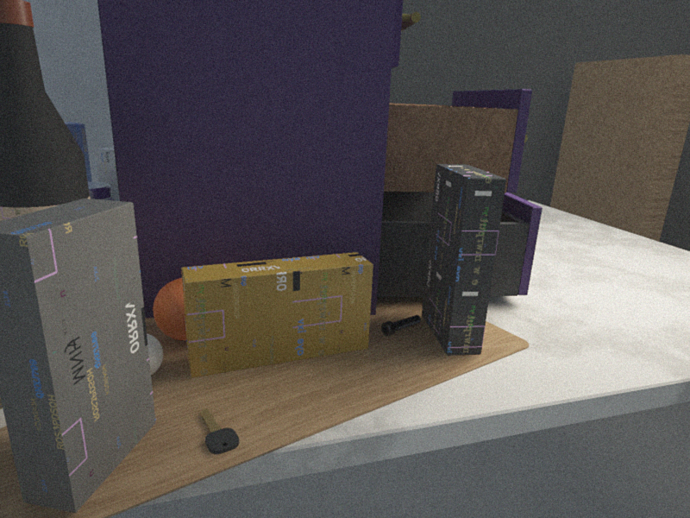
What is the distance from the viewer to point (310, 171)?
0.504 m

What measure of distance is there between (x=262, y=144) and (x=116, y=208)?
21.9 centimetres

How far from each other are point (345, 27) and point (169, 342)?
357 mm

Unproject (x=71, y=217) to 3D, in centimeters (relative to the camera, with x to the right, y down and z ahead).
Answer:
(-15.4, -2.4, 27.0)

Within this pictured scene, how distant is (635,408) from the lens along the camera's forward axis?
17.70 inches

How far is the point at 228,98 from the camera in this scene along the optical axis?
47.3cm

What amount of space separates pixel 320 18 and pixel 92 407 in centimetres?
38.3

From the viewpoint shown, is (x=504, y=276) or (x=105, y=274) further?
(x=504, y=276)

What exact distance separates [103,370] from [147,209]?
240mm

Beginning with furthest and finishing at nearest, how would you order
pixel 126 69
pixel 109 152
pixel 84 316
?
pixel 109 152 → pixel 126 69 → pixel 84 316

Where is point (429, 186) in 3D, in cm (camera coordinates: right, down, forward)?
(9.7, -8.3, 54.6)

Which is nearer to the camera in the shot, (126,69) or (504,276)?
(126,69)

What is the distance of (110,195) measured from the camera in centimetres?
56.4

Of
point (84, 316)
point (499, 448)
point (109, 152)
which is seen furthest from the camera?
point (499, 448)

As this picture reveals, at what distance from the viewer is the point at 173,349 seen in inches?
18.63

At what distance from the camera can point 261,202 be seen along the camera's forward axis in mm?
509

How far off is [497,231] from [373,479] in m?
1.148

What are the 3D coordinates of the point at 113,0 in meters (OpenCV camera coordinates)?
(-0.210, -0.234, 0.435)

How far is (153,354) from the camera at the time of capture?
0.411 meters

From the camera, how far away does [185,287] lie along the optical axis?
39.9 cm

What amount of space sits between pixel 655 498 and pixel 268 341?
144.4 cm

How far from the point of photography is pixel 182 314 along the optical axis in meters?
0.459

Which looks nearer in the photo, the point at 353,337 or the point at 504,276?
the point at 353,337
